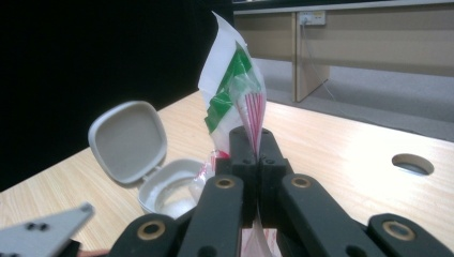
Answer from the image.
Operator: Verify: width of the white lid at x=126, y=134 > 20 centimeters?
Robot: No
